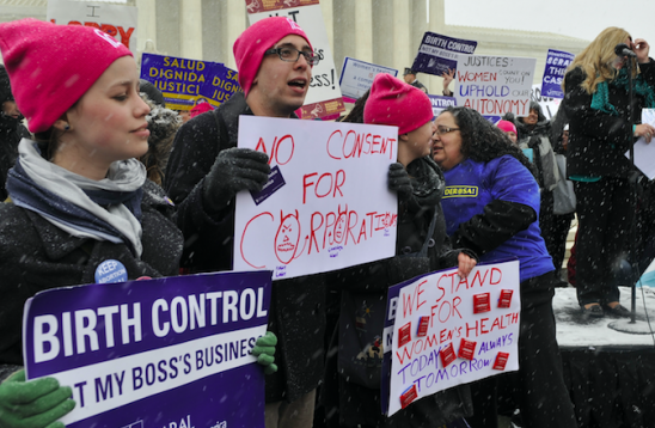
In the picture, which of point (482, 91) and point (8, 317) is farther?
point (482, 91)

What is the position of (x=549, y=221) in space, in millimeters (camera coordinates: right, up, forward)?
(2678, -93, 7181)

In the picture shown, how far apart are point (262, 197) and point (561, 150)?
6430 millimetres

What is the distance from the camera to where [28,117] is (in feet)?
4.61

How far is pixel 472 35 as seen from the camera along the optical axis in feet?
125

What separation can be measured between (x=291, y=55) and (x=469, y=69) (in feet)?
21.4

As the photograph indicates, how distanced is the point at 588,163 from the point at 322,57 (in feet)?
8.76

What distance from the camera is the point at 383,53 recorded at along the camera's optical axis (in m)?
40.3

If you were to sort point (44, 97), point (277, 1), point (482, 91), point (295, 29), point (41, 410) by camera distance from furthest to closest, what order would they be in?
point (482, 91) > point (277, 1) > point (295, 29) > point (44, 97) > point (41, 410)

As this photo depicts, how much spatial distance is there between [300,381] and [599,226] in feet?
11.2

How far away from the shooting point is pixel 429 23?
128 ft

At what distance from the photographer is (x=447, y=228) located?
123 inches

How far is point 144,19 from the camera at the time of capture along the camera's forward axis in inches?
1277

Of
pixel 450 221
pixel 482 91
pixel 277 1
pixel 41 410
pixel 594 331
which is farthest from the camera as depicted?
pixel 482 91

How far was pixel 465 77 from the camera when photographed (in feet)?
26.5

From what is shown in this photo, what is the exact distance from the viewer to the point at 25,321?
3.65ft

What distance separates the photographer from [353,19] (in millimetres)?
38820

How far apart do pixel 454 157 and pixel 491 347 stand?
96cm

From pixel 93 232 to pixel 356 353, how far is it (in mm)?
1332

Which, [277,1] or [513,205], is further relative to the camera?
[277,1]

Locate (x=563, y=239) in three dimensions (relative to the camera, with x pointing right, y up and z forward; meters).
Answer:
(2.94, -0.32, 7.41)

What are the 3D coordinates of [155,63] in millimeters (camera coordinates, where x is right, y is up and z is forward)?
(-1906, 1670, 6672)
